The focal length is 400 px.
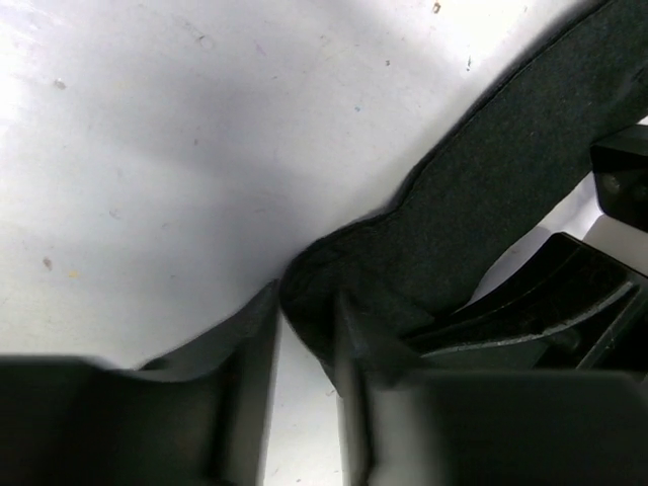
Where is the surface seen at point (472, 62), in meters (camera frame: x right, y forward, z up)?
(0.054, 0.143, 0.067)

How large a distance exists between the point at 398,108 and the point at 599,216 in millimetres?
179

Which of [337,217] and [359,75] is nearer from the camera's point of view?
[359,75]

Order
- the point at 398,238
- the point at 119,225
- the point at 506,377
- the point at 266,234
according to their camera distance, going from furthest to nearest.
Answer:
the point at 398,238
the point at 266,234
the point at 119,225
the point at 506,377

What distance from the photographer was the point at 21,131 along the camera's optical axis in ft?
0.314

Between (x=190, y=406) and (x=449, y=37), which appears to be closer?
(x=190, y=406)

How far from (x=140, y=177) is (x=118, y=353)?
68 mm

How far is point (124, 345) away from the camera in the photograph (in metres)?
0.140

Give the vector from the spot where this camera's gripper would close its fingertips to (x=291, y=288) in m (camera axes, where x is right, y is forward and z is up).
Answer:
(-0.006, 0.006, 0.001)

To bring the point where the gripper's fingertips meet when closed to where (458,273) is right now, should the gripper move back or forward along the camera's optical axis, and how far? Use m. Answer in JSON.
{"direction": "forward", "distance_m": 0.046}

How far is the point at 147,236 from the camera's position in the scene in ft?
0.404

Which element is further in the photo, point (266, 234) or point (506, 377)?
point (266, 234)

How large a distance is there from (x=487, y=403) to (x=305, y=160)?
0.112 metres

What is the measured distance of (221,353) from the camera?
82 millimetres

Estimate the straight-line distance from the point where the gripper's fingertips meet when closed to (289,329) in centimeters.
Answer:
3.0

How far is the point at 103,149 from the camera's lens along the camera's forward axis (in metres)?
0.105

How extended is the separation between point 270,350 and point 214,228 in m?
0.044

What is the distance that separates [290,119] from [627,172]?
0.546 ft

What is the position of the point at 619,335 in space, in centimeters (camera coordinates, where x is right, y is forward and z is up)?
(12.6, 16.6, -3.8)

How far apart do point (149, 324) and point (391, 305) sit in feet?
0.331

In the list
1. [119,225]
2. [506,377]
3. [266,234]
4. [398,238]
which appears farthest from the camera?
[398,238]

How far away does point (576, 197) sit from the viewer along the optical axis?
219 mm

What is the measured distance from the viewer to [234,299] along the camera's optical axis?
151mm

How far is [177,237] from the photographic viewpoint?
0.128 metres

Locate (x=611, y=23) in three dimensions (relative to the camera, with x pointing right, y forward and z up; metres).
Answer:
(0.115, 0.156, 0.088)

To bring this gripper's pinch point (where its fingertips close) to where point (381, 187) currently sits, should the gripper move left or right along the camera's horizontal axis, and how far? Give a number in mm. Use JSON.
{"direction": "right", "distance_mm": 29}

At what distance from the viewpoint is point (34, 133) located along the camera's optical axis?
0.318 ft
